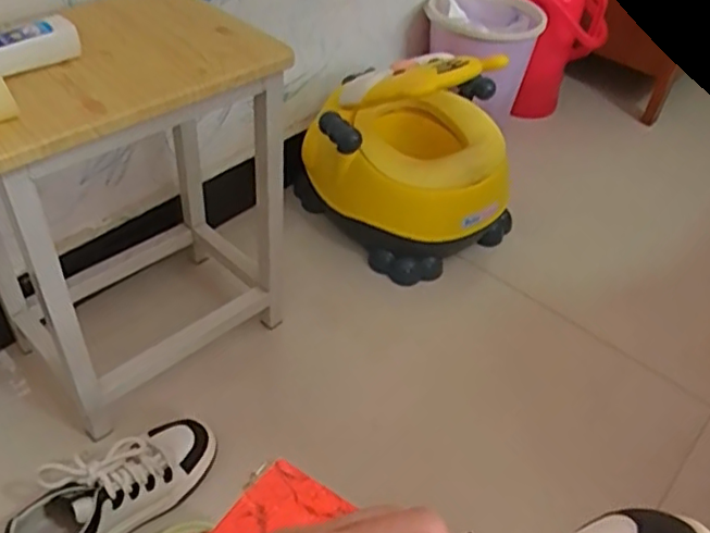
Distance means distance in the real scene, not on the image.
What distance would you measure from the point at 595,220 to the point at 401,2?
54.4cm

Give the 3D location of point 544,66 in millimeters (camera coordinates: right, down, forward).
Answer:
(405, -427, 1424)

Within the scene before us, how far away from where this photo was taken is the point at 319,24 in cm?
110.5

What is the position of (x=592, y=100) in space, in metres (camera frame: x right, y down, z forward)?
(0.552, -0.386, 1.550)

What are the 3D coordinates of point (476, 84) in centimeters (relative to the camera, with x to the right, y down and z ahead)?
(21.1, -31.5, 115.0)

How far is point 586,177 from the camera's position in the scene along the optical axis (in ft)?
4.39

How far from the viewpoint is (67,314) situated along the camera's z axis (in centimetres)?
72.2

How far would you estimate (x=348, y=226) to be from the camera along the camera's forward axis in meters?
1.18

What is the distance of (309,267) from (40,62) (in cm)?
65.4

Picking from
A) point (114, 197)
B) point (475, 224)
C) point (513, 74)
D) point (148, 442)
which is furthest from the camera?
point (513, 74)

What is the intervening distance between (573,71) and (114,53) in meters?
1.15

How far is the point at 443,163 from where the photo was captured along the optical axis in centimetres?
101.9

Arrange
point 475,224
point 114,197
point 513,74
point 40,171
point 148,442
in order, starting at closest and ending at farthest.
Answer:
point 40,171
point 148,442
point 114,197
point 475,224
point 513,74

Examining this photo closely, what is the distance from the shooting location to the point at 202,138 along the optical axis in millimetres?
1048

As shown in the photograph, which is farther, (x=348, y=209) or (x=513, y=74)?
(x=513, y=74)

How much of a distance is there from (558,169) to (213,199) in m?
0.68

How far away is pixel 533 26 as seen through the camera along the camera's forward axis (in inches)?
49.74

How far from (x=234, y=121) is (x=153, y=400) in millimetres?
455

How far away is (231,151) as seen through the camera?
108.3 cm

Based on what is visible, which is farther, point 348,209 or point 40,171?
point 348,209

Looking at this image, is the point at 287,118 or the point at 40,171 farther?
the point at 287,118

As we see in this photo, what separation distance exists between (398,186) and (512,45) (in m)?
0.43

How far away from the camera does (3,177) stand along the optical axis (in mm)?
557
